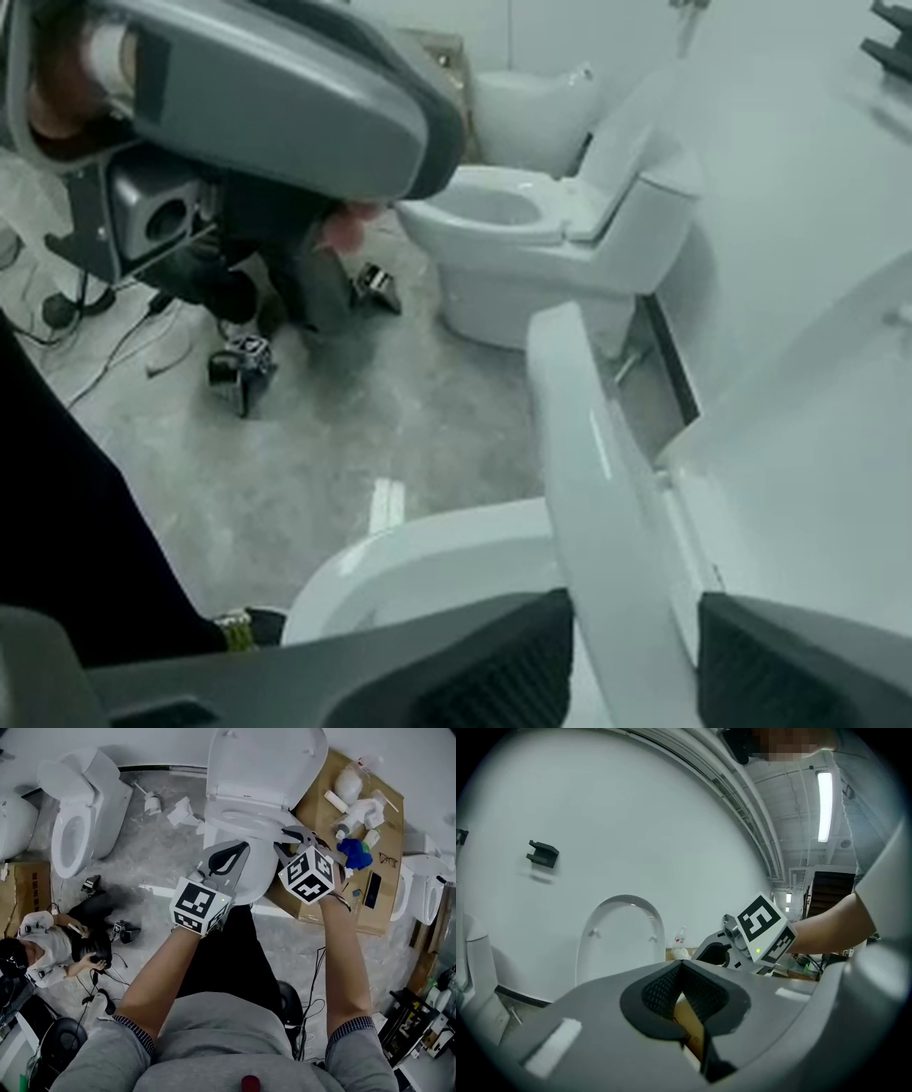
Q: Determine whether the spot at pixel column 896, row 328 is positioned farther from the camera than the spot at pixel column 851, row 159. (yes/no)
A: no
Q: Verify: the spot at pixel column 851, row 565 has smaller depth from the camera than the bowl at column 410, row 579. (yes/no)
A: yes
Q: From this vantage point, how far off is the spot at pixel column 760, row 57 in inches? Digits only.
A: 29.5
Q: How far away does the spot at pixel column 340, row 476 sit from the point where this was shot in inches? Digits only.
A: 40.0
Q: Tell me the distance from the viewpoint to the spot at pixel column 670, row 435. Measure in inches. Digits only.
A: 42.3
Q: please estimate depth for the spot at pixel column 679, row 35
Measure in inches. Digits only.
A: 47.9
Q: If you stretched a string from the bowl at column 410, row 579 straight to the spot at pixel column 760, row 57, how long would it be in inches? Digits only.
A: 51.8
